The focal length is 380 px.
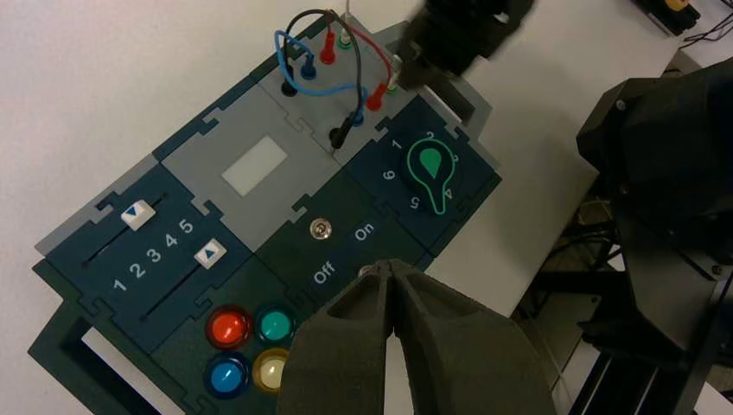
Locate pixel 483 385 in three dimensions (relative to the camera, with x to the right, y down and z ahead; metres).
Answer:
(0.022, 0.033, 0.069)

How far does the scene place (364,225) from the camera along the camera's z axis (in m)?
0.311

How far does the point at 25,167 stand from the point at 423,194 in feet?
1.194

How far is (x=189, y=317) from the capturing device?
27.3 cm

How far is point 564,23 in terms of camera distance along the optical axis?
1.644 ft

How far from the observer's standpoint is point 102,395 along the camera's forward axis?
0.255 metres

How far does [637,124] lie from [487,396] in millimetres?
357

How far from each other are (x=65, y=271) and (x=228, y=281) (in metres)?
0.110

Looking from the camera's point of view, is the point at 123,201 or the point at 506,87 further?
the point at 506,87

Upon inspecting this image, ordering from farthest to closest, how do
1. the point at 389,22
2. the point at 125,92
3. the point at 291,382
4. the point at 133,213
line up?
1. the point at 389,22
2. the point at 125,92
3. the point at 133,213
4. the point at 291,382

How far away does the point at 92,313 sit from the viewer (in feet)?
0.851

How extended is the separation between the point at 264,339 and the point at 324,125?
0.177 metres

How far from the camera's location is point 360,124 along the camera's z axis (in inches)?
12.75

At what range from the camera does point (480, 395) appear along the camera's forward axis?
0.069m

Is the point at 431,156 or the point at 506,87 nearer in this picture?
the point at 431,156

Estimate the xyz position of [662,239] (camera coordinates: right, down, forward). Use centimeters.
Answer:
(28.9, 2.9, 36.1)

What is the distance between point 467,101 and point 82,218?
0.329 m

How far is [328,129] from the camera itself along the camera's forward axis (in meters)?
0.318

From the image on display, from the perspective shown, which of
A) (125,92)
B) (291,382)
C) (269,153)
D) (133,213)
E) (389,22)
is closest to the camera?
(291,382)

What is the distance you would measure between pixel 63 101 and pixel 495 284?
481 mm

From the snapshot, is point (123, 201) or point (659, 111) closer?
point (123, 201)

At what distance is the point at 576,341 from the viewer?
0.519 metres

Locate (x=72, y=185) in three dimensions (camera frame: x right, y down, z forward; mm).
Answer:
(-275, -22, 348)
